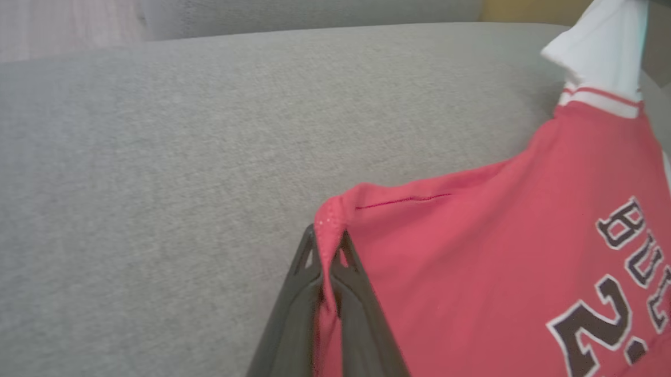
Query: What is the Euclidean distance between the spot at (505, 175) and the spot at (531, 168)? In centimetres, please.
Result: My estimate is 2.4 cm.
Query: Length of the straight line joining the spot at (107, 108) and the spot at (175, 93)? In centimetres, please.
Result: It's about 3.8 cm.
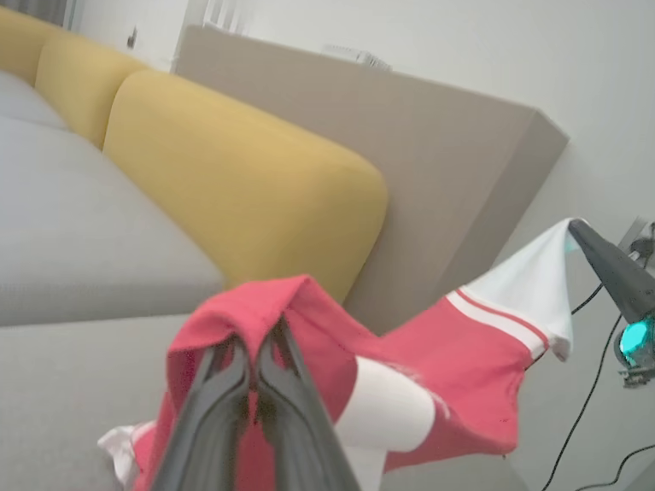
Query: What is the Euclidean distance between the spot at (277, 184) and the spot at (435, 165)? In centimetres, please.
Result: My estimate is 38.2 cm.
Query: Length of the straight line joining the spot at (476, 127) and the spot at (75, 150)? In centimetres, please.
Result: It's about 115.7 cm.
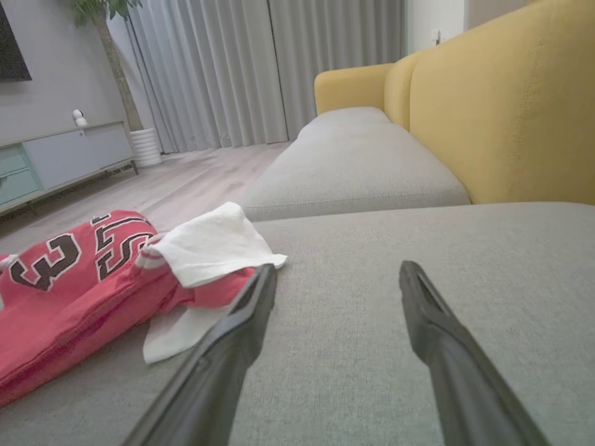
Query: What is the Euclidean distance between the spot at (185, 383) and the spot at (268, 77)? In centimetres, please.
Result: My estimate is 406.8 cm.
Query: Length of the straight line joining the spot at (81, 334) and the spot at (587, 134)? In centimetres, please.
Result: It's about 75.6 cm.
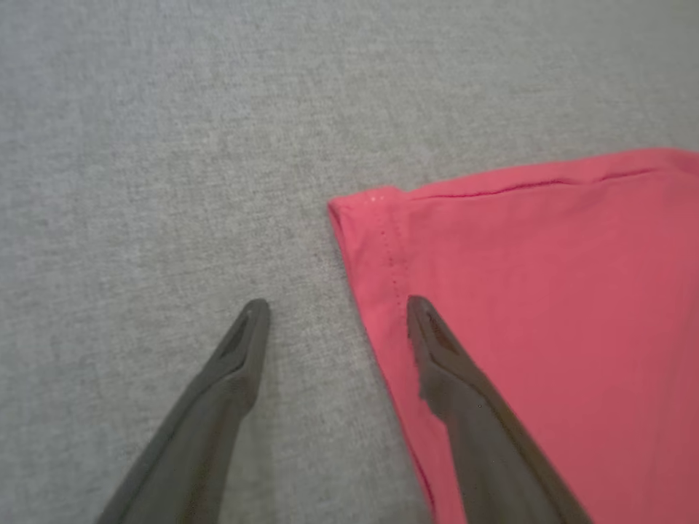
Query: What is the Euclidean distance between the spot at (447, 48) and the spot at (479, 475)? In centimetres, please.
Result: My estimate is 15.8 cm.
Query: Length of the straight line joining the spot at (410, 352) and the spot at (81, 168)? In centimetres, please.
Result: It's about 10.9 cm.
